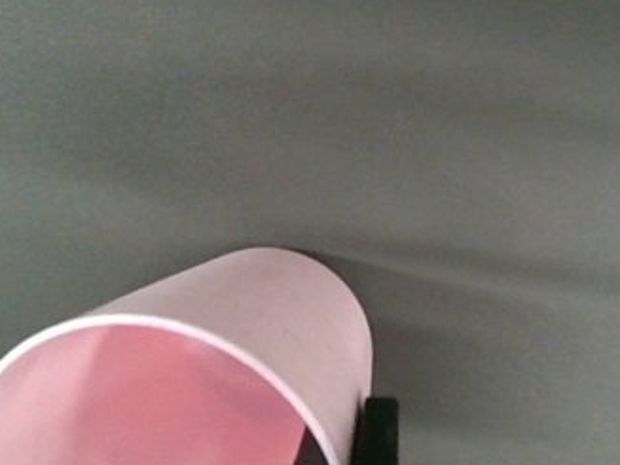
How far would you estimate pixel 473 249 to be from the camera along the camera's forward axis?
0.662 feet

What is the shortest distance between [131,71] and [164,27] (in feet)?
0.05

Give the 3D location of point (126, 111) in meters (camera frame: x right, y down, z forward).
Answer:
(-0.050, -0.034, 0.207)

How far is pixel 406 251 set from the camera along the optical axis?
0.20 meters

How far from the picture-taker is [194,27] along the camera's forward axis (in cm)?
19.8

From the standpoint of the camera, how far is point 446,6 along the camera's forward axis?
186 millimetres

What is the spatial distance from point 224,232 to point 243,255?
0.048 ft

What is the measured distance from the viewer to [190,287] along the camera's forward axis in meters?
0.16

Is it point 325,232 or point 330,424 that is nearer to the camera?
point 330,424

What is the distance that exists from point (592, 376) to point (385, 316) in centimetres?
6.2

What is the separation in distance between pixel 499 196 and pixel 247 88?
0.245 ft

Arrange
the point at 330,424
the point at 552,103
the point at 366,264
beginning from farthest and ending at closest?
the point at 366,264 > the point at 552,103 > the point at 330,424

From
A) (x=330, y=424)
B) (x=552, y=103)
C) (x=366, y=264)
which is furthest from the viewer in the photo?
(x=366, y=264)

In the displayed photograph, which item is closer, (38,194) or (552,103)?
(552,103)

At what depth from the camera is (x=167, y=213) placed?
21.3 centimetres

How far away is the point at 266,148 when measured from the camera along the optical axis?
0.20 m

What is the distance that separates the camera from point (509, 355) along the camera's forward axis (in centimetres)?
20.8

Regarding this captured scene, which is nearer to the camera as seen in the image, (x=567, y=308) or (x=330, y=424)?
(x=330, y=424)

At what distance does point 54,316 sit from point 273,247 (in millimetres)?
70

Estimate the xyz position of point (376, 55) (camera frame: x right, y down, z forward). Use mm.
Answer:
(18, -47, 192)

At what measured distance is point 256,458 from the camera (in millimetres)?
208

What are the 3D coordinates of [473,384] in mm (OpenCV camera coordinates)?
(48, 44, 212)

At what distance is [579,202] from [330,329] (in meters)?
0.08
